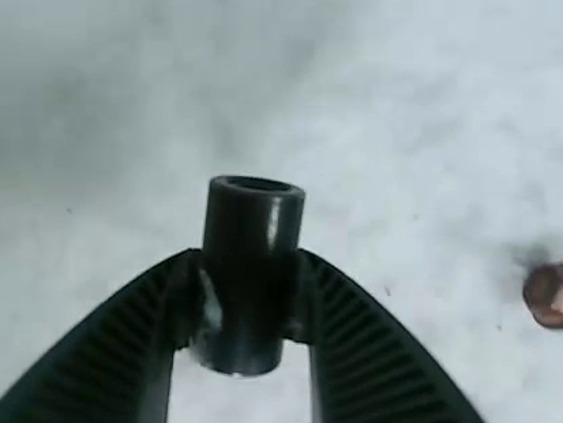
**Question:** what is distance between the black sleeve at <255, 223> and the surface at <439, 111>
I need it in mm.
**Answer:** around 69 millimetres

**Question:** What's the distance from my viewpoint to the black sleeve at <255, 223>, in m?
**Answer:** around 0.119 metres

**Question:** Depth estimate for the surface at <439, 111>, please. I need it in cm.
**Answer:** around 16.1 centimetres

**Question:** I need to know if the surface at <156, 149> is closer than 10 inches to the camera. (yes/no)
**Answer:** yes

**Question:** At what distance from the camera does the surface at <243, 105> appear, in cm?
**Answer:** around 15.5 centimetres

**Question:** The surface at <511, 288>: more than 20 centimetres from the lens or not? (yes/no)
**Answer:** no

